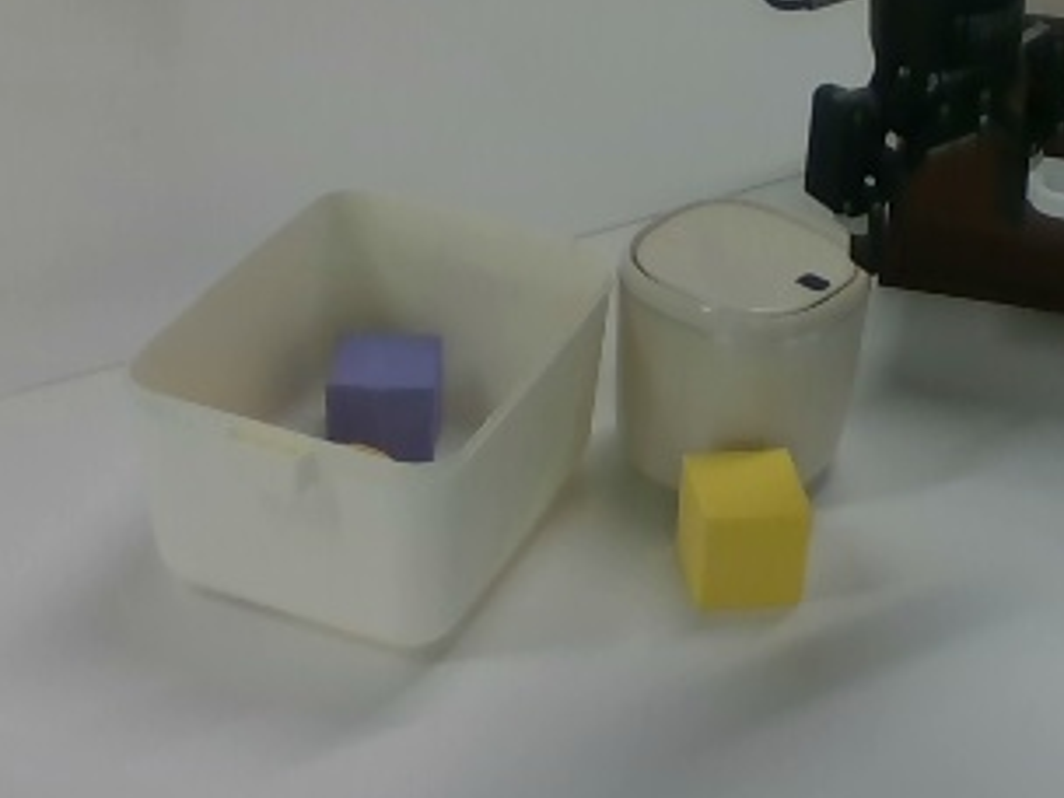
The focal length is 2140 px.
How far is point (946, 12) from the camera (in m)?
0.977
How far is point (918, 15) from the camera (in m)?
0.981
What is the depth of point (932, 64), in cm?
99.3
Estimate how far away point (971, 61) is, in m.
0.992
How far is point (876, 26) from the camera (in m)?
1.006
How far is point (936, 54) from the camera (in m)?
0.990
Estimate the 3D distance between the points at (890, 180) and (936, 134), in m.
0.031
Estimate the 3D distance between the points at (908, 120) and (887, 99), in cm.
1.8
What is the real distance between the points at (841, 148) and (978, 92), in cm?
7.7
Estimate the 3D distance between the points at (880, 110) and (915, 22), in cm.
6.0
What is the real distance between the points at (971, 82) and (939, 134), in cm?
2.9
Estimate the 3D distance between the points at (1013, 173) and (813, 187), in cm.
11.9
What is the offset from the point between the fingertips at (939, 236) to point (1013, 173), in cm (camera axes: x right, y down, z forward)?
3.8, -3.2, 0.1
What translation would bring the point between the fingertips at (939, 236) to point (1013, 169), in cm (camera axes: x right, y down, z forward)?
3.8, -3.4, 0.0
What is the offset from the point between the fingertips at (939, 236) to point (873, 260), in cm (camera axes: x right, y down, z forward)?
-3.6, 1.4, -3.3
